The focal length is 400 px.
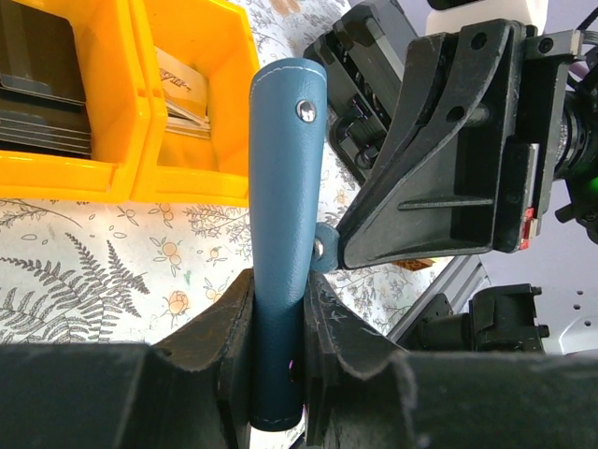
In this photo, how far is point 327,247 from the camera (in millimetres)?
163

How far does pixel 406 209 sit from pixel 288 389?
97mm

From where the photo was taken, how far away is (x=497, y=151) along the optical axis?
7.10 inches

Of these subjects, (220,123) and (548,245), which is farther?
(548,245)

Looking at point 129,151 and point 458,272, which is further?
point 458,272

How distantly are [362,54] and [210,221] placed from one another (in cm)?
31.0

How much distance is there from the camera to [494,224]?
0.19m

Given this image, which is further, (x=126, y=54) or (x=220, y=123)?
(x=220, y=123)

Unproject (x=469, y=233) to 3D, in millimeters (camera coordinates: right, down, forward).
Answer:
(81, 4, 194)

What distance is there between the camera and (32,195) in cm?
23.7

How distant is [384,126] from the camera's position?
0.56 m

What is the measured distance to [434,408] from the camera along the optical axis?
0.099 feet

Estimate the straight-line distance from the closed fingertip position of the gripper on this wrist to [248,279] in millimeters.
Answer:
24

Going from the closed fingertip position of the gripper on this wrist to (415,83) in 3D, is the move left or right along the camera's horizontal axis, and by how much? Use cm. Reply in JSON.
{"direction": "right", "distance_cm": 6.2}

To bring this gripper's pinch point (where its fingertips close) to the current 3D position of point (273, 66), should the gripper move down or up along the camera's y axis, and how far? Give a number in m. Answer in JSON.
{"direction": "up", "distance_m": 0.066}

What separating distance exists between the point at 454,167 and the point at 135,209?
238mm

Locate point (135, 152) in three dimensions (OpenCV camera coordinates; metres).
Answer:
(-0.109, -0.048, 0.265)

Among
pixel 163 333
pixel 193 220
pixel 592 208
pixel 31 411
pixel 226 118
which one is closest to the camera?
pixel 31 411

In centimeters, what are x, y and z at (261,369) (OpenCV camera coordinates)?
(-1.0, 3.9, 10.7)

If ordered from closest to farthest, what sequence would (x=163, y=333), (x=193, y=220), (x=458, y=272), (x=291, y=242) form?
1. (x=291, y=242)
2. (x=163, y=333)
3. (x=193, y=220)
4. (x=458, y=272)

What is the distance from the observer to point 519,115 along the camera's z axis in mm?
190

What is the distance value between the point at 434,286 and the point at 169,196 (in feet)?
1.48

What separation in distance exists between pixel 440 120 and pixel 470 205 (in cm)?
4.1

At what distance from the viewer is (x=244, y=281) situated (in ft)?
0.41

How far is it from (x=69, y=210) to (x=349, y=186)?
1.179 feet

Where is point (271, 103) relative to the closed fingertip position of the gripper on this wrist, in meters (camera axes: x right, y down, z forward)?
(-0.002, -0.055, -0.034)

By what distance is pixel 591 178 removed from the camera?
9.96 inches
